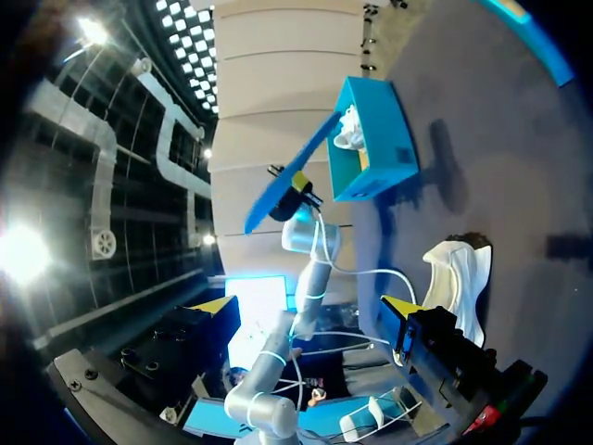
Seen from the camera, the spot at x=220, y=200 lies at a depth of 1.8 metres.
The spot at x=208, y=294 lies at roughly 5.1 metres from the camera.
Between the spot at x=156, y=184 and the spot at x=473, y=229, the greater distance from the camera belongs to the spot at x=156, y=184.
The spot at x=144, y=243 is at a depth of 3.1 metres.
